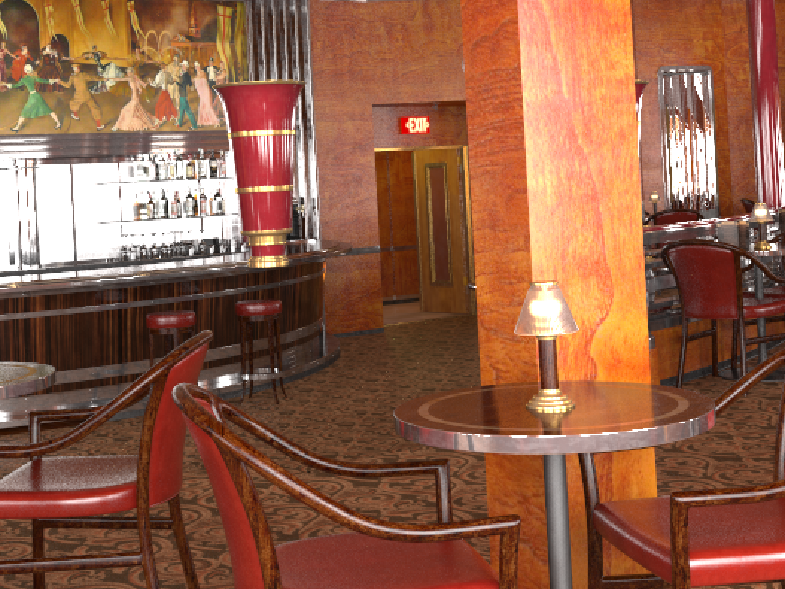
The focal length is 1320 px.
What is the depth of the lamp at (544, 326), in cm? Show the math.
Endpoints: (549, 280), (541, 413)
True size ≈ 26.9 cm
Size in the image = sqrt((549 - 541)^2 + (413 - 280)^2) = 133 px
Distance = focal length * true size / size in the image = 1320 * 26.9 / 133 = 267.0 cm
